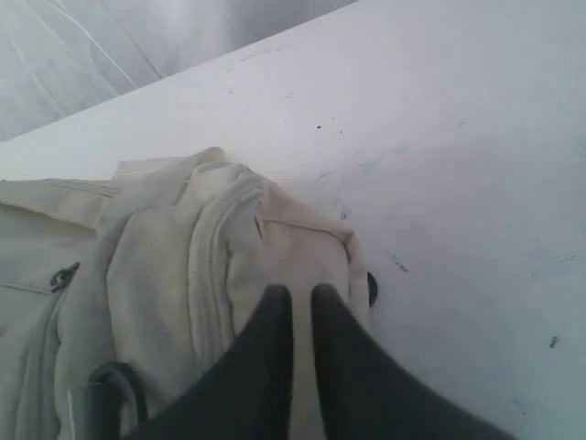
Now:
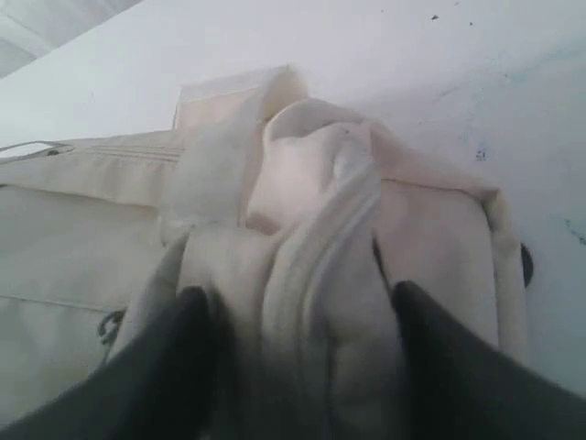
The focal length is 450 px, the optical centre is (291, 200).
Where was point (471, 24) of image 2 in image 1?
[341, 132]
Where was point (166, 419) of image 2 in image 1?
on the gripper
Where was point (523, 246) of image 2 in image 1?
[370, 273]
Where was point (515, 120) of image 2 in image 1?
[366, 193]
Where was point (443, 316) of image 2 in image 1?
on the gripper
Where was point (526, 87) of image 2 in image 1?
[373, 172]
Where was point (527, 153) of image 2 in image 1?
[373, 214]
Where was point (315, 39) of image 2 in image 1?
[234, 139]
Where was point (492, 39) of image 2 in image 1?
[353, 142]
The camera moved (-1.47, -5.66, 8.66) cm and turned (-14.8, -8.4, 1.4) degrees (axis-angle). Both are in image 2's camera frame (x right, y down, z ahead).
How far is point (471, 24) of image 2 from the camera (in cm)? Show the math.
In image 1: (341, 132)
Lens distortion: small
Corrected for the turn = (341, 132) rotated by (14.8, 8.4, -1.4) degrees = (413, -1)
Shift in x = 413 − 471 = -58 px
Pixels from centre = 413 − 291 = 122 px
Depth = (focal length × move right − pixels from centre × move ahead) ÷ shift = (450 × (-1.47) − 122 × 8.66) ÷ (-58) = (-661.5 − 1056.52) ÷ (-58) = -1718.02 ÷ (-58) = 29.6 cm
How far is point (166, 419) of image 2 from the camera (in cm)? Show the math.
In image 1: it moves with the camera, so can't triangulate
Estimated depth ≈ 8.1 cm
